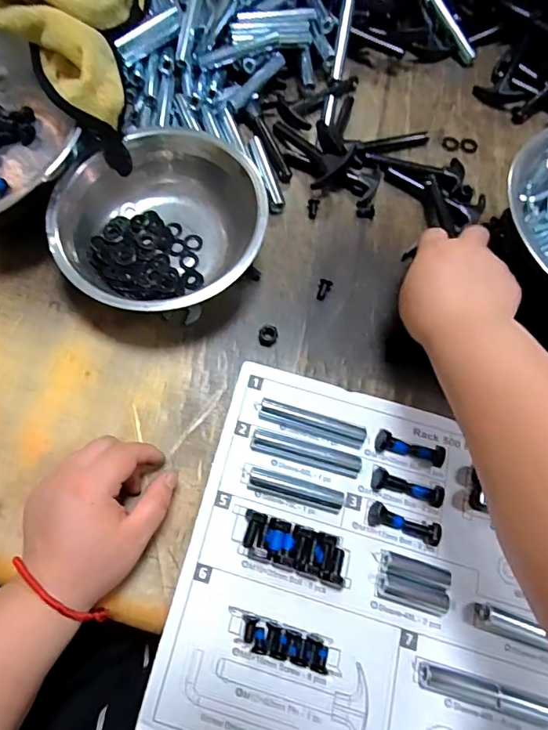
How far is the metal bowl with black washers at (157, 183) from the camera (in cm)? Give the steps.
Endpoints: (46, 216), (269, 216)
True span ~ 19.9 cm
Apparent span = 269 - 46 = 223 px
Focal length ~ 470 px
Depth = focal length * true span / apparent span = 470 * 19.9 / 223 = 41.9 cm
